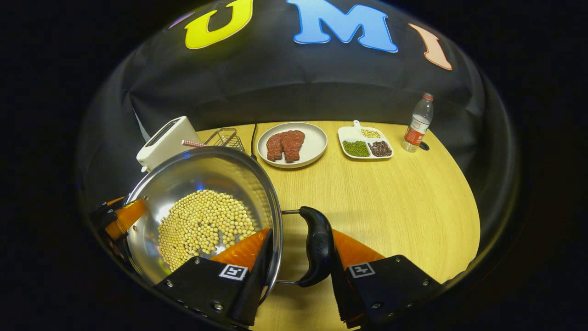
Where along the depth axis is the surface at (286, 94), counting from the camera? 44cm
quick q: the surface at (347, 222) farther from cam than the surface at (207, 77)? Answer yes or no. No
What's the depth to the surface at (388, 100)? 40cm
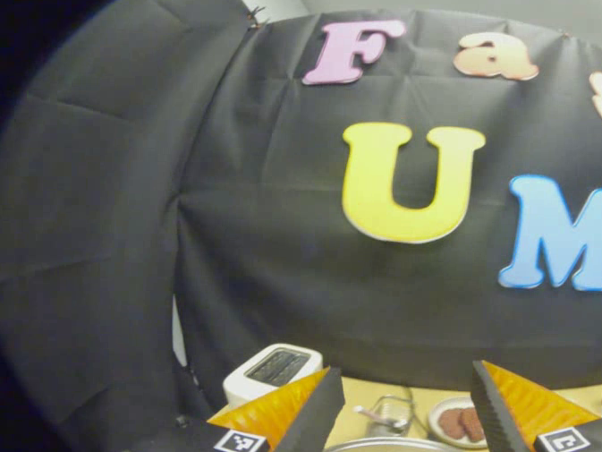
Where along the depth axis is the surface at (256, 127), counting from the camera? 85cm
quick q: the surface at (382, 120) farther from cam than the surface at (465, 443)? Answer yes or no. Yes
What's the depth to the surface at (311, 277)? 75cm
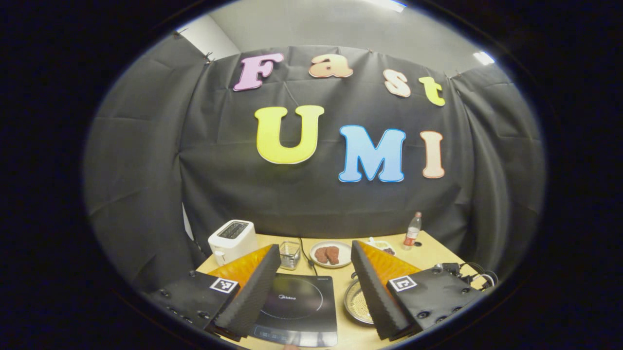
Where along the depth axis is the surface at (254, 116), counting from the camera? 72cm
What's the depth to the surface at (285, 75)? 68cm
